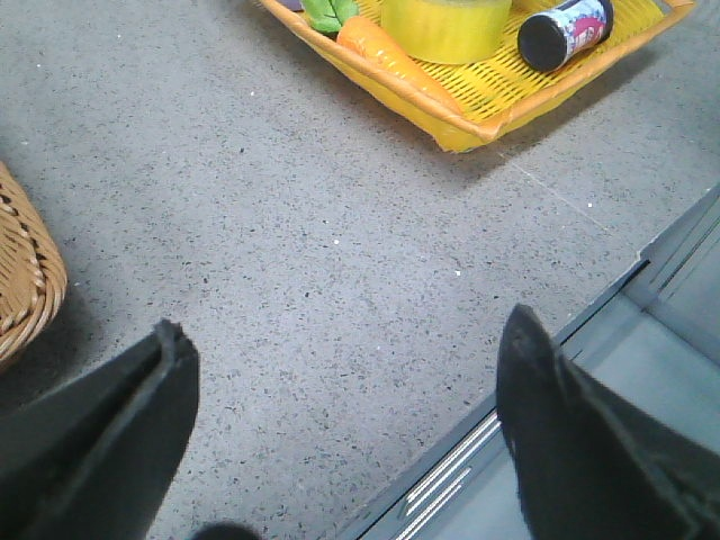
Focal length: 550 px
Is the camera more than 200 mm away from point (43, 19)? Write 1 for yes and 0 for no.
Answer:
1
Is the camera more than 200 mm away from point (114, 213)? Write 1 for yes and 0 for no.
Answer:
1
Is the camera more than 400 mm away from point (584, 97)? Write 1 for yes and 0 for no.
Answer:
1
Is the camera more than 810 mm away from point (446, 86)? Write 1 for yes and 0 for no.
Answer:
0
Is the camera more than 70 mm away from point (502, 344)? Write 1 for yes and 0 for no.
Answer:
1
